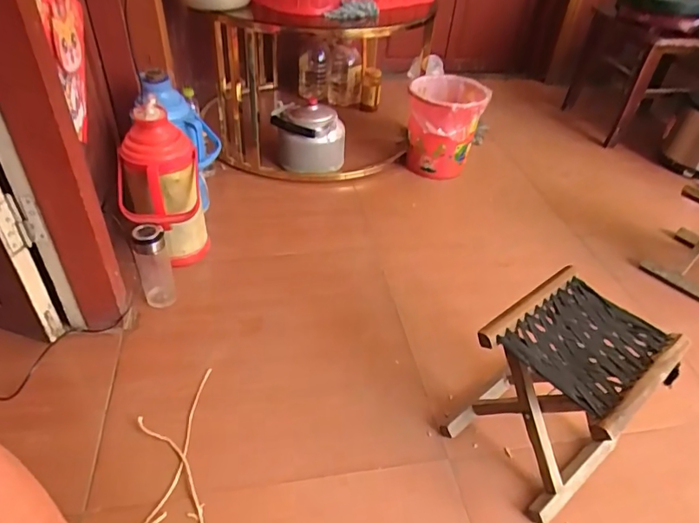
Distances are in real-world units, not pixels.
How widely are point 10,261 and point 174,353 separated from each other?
0.338 m

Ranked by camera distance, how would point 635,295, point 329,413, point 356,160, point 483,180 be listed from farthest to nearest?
point 356,160
point 483,180
point 635,295
point 329,413

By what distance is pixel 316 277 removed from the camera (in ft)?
3.981

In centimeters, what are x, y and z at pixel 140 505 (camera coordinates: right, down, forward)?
(-32.9, 38.5, 78.5)

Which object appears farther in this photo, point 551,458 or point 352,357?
point 352,357

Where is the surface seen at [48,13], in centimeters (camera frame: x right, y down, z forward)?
(-52.2, -43.1, 86.3)

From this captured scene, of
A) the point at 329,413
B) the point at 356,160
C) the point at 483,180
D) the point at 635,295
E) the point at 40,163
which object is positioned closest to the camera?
the point at 40,163

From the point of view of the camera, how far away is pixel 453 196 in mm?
1469

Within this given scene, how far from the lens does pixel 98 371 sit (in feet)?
3.133

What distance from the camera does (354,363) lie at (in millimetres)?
1004

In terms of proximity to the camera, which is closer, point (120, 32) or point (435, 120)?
point (120, 32)

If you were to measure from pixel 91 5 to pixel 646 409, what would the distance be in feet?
4.586

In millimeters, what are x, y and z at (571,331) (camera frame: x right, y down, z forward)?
(353, 111, 792)

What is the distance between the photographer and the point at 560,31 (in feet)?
7.467

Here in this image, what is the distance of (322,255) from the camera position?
1.277 meters

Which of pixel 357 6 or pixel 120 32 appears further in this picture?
pixel 357 6

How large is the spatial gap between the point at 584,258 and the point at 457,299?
368 mm

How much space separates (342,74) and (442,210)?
0.890m

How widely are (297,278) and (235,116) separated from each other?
52.0cm

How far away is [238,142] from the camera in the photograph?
1.523 m

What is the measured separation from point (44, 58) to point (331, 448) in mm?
752

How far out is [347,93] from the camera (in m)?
1.959

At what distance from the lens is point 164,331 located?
1070mm
